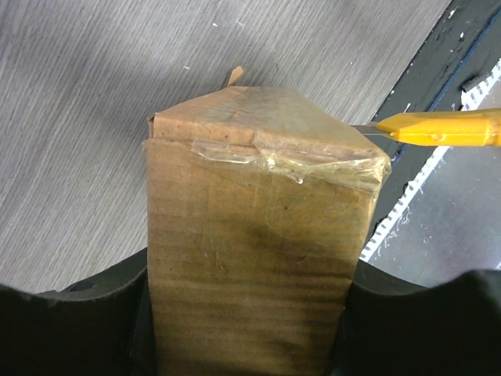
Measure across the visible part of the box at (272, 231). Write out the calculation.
Physical size ≈ 5.1 cm
Endpoints: (148, 231), (366, 231)
Size in the image = 366 - 148 = 218 px
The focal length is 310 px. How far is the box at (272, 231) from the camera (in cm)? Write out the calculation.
Distance = focal length · physical size / size in the image = 310 · 5.1 / 218 = 7.3 cm
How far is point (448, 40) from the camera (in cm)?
30.0
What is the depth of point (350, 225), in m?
0.070
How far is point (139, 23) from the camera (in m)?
0.191
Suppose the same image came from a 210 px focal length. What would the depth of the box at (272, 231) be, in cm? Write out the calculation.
Distance = focal length · physical size / size in the image = 210 · 5.1 / 218 = 4.9 cm
